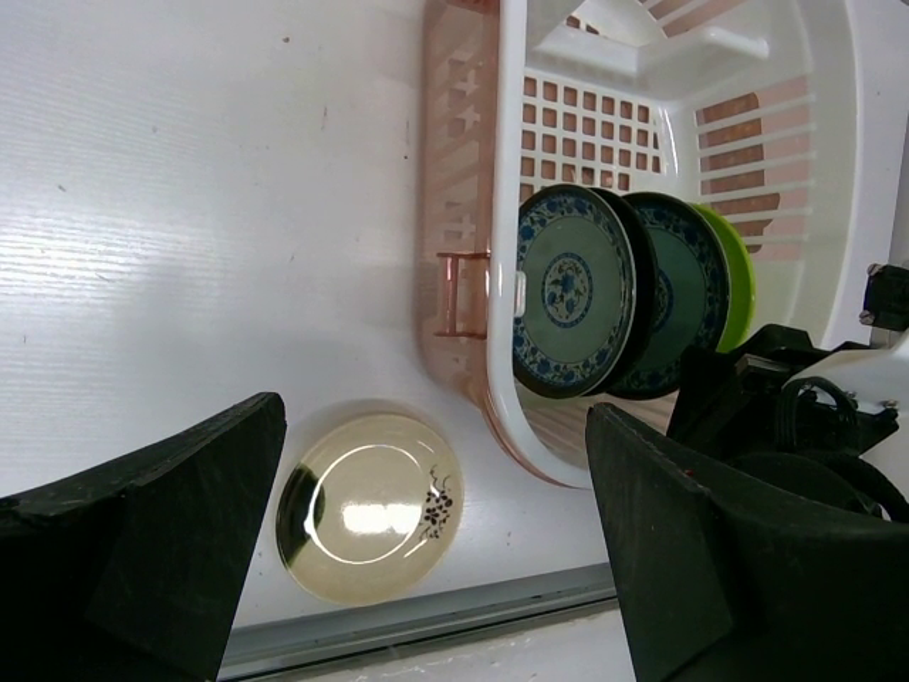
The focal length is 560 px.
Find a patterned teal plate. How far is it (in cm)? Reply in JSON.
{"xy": [575, 262], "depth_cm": 39.0}
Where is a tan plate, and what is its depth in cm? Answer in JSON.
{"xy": [374, 498], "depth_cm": 44.2}
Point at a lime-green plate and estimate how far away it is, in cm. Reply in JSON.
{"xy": [743, 284], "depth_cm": 39.6}
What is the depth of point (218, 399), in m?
0.39
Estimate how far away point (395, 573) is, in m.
0.45
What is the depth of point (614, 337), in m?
0.36
